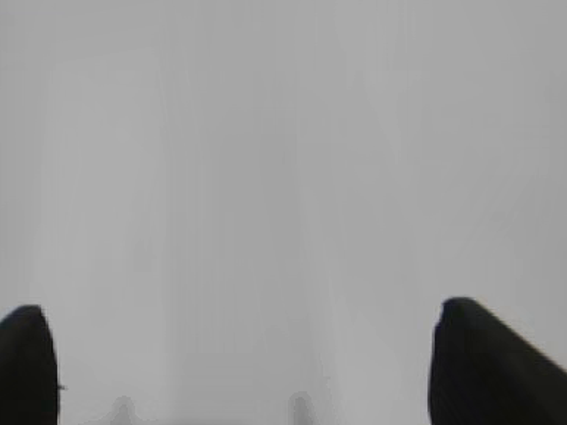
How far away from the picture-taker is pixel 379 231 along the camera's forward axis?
316mm

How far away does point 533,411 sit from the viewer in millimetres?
88

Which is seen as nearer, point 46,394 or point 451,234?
point 46,394

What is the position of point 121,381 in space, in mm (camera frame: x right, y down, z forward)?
(-63, 65, 277)

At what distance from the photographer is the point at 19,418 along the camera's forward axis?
10.0cm

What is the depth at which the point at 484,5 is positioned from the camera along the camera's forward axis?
394 millimetres

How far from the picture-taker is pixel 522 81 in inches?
14.36

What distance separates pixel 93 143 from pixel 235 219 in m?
0.081

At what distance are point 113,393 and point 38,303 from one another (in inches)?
2.02

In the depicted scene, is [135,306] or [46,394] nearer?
[46,394]

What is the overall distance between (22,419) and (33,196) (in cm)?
23.6

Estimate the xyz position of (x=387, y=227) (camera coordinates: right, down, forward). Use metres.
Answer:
(0.045, 0.006, 0.317)

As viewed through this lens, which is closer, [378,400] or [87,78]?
[378,400]

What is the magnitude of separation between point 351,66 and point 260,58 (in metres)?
0.047

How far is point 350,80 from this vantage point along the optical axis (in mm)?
363

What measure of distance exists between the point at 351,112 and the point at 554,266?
116 millimetres

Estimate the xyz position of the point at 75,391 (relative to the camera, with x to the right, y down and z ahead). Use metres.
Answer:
(-0.079, 0.069, 0.274)

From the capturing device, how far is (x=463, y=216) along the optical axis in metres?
0.321

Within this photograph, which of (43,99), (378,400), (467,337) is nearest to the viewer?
(467,337)

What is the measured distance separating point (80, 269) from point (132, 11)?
0.158 meters

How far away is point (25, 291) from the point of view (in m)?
0.296

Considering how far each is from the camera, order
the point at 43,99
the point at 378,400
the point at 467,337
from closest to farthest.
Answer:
1. the point at 467,337
2. the point at 378,400
3. the point at 43,99

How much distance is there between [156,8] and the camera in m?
0.390
